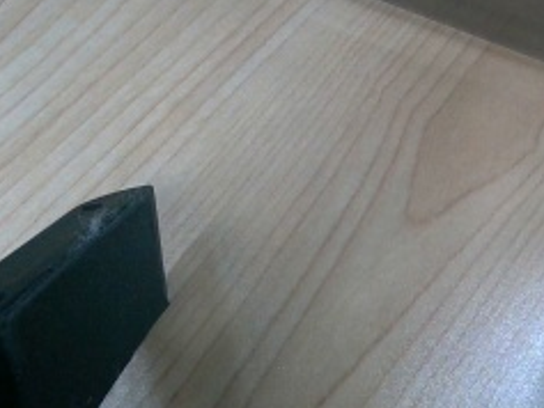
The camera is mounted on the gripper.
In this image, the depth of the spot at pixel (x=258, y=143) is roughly 11.3 cm.
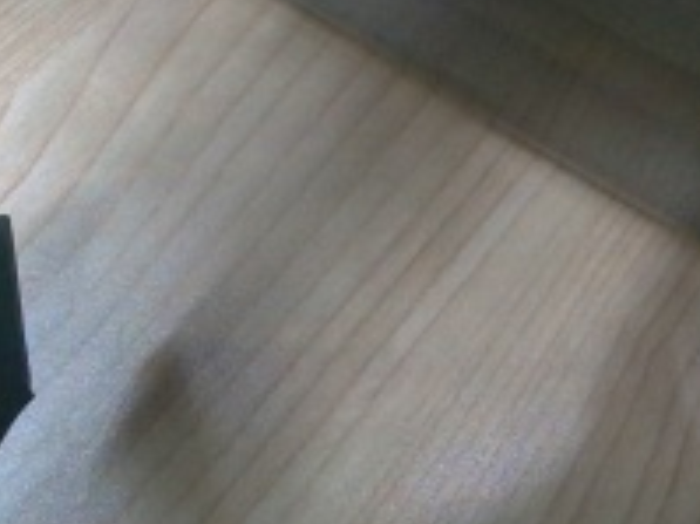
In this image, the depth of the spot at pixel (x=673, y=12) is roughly 8.2 cm.
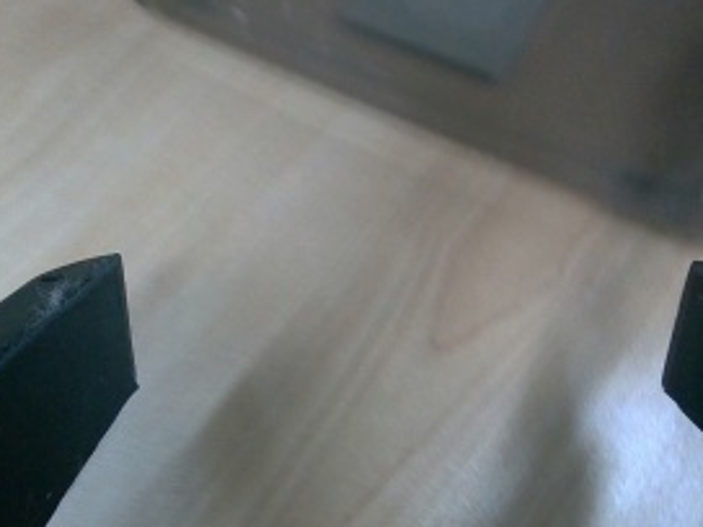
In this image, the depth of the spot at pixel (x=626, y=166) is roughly 14.3 cm.
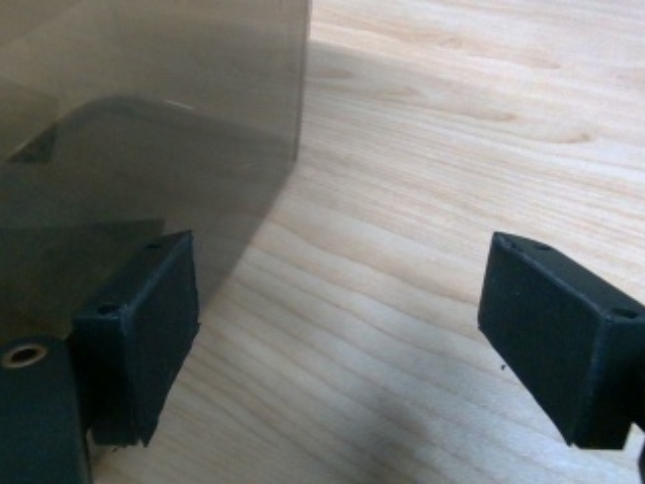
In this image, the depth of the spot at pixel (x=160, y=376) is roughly 7.6 cm.
